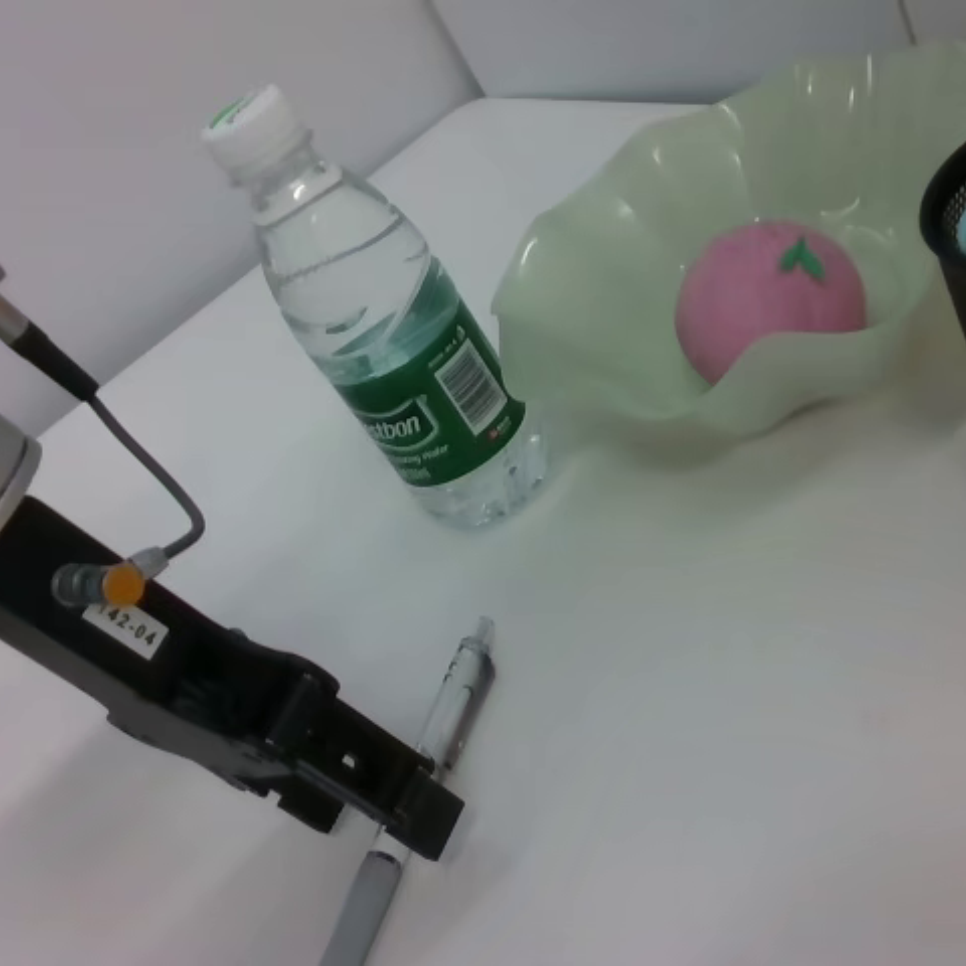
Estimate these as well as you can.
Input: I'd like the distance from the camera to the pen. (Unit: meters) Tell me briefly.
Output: About 0.358 m.
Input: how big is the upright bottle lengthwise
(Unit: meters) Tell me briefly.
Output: About 0.180 m.
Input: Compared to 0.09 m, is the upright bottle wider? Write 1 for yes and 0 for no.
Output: 0
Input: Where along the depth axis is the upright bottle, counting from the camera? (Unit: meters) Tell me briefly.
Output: The upright bottle sits about 0.429 m away.
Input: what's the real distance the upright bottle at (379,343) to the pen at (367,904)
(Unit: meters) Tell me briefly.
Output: Around 0.187 m, point to point.
